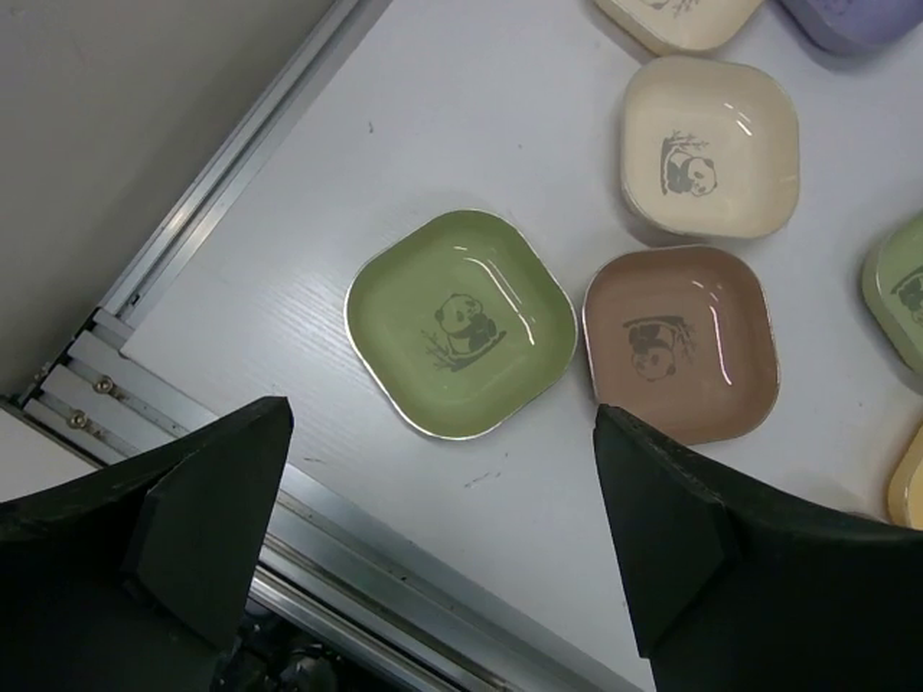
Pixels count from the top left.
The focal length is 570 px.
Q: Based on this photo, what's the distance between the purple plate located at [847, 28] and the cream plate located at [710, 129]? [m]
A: 0.156
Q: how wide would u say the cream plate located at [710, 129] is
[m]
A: 0.140
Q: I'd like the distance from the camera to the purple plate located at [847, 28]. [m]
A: 0.481
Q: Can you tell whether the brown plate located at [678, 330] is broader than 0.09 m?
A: Yep.
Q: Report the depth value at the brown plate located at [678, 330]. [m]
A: 0.440
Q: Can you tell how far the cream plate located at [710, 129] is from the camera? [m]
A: 0.467
